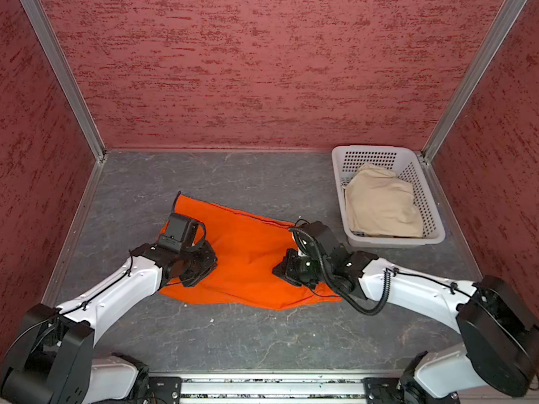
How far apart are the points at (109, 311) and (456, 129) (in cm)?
114.5
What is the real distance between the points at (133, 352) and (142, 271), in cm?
35.4
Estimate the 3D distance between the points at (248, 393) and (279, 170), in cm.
67.3
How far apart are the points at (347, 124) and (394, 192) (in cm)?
28.7
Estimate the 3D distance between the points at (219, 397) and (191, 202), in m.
0.531
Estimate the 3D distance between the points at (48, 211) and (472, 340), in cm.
100.2
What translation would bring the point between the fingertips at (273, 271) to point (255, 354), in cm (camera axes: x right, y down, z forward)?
-4.5, 18.3, -5.0
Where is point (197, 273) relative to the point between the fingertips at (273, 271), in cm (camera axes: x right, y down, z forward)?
-17.8, -1.7, -8.6
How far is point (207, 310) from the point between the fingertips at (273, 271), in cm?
20.0
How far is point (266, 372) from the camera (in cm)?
80.1
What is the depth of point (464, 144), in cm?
108.7
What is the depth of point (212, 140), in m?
1.245
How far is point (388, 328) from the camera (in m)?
0.857
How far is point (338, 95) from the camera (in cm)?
108.6
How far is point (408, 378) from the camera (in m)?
0.662
